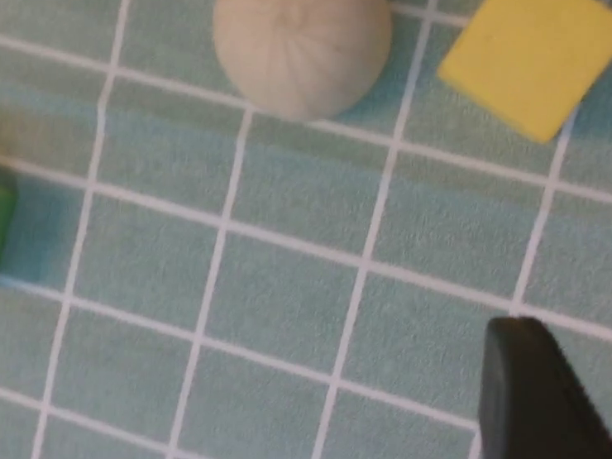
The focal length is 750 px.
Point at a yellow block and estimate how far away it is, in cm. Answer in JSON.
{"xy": [542, 40], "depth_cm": 19.0}
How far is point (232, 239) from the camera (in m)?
0.249
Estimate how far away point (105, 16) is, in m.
0.249
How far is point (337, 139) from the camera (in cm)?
23.8
